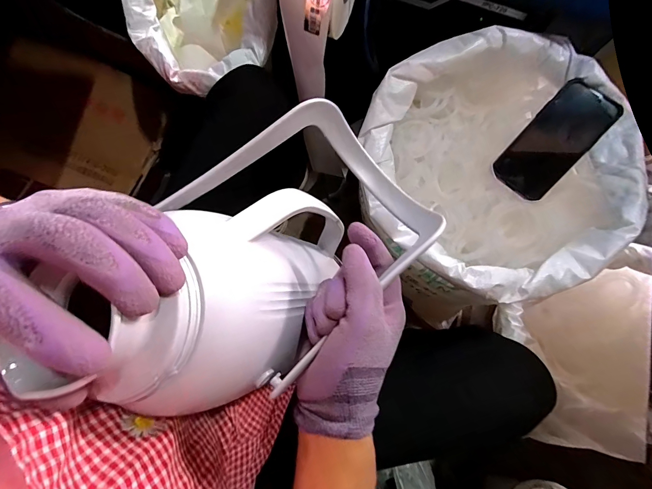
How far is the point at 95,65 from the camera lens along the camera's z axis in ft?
2.829

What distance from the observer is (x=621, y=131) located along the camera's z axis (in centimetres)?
43.4

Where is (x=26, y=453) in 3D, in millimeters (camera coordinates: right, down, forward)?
(-145, 101, 158)

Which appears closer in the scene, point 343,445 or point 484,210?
point 343,445

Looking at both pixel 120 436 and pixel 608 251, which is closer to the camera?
pixel 120 436

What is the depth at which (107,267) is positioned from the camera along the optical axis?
0.149 metres

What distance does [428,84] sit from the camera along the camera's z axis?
0.495m

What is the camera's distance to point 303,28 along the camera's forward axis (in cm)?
41.5

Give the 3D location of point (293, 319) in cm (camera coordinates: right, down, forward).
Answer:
(-2.6, 5.9, 25.6)

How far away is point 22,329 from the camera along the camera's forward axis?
5.46 inches

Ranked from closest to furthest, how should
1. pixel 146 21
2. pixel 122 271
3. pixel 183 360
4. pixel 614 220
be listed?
1. pixel 122 271
2. pixel 183 360
3. pixel 614 220
4. pixel 146 21

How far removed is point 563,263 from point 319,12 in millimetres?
434

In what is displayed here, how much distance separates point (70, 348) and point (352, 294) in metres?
0.156

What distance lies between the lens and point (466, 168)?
49.7cm

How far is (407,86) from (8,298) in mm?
492

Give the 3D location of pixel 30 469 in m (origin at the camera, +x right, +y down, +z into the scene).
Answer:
(-0.139, 0.106, 0.153)

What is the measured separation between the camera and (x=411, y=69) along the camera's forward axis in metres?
0.466

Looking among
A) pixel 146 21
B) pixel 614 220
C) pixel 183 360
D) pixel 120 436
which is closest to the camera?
pixel 183 360

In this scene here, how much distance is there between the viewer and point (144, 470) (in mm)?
202

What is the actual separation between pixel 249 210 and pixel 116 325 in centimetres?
11.9

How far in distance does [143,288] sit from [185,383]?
80mm

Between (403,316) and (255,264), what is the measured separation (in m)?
0.119

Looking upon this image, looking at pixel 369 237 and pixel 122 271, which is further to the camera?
pixel 369 237
